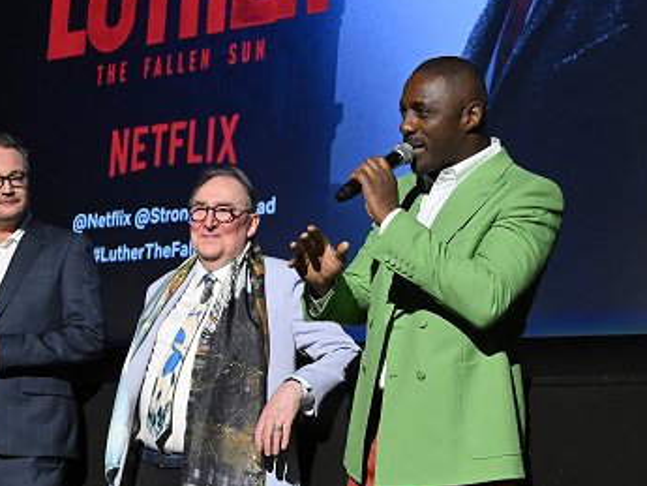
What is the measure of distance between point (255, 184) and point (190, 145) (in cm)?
30

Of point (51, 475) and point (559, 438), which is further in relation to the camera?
point (51, 475)

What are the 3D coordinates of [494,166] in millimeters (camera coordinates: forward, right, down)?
(3026, 321, -145)

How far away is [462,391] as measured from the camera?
2.92 metres

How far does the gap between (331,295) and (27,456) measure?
112cm

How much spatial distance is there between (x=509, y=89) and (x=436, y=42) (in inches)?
10.6

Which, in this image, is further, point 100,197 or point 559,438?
point 100,197

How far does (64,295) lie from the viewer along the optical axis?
13.1 feet

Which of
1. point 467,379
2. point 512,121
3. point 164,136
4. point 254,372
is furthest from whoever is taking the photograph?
point 164,136

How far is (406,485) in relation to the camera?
2.88 meters

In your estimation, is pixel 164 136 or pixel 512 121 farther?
pixel 164 136

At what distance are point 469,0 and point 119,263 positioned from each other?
1407 millimetres

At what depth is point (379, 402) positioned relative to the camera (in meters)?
3.06

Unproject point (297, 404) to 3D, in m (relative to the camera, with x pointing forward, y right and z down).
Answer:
(3.35, -0.06, 0.34)

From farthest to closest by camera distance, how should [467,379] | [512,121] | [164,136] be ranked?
[164,136] > [512,121] > [467,379]

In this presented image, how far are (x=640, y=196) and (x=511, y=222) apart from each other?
0.99m

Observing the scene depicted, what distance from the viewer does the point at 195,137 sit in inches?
188

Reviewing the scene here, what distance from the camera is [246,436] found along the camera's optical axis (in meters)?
3.41

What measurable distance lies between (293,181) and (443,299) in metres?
1.76

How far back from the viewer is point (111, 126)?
5.02m

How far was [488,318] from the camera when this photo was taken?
2.80 metres

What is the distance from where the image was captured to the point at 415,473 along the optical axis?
2882mm

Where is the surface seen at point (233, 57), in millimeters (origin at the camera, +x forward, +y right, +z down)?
(4737, -267, -551)
